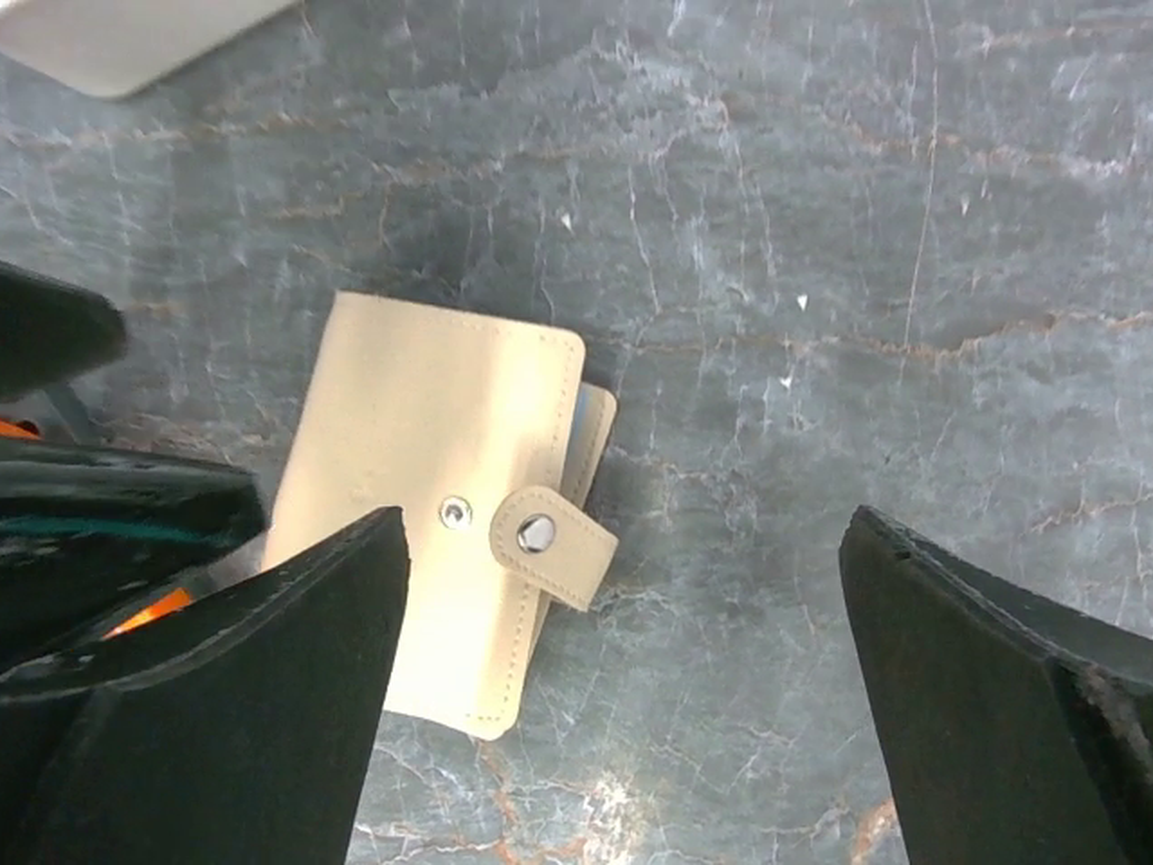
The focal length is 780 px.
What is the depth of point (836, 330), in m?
0.229
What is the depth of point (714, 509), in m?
0.227
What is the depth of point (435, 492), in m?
0.200
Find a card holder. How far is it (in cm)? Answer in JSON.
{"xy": [429, 525], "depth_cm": 20.1}
